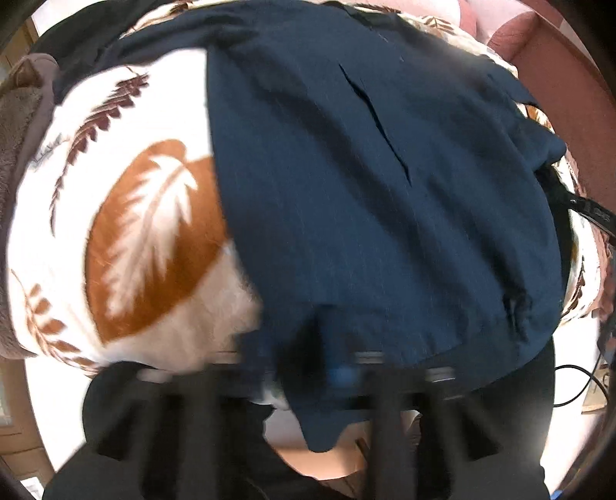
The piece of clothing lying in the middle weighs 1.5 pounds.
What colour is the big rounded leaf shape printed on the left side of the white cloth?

Rusty brown

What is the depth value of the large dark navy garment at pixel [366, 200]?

Around 13.1 cm.

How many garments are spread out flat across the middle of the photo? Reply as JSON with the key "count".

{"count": 1}

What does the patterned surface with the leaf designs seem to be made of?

It seems to be made of soft fabric.

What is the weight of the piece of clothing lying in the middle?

1.5 pounds

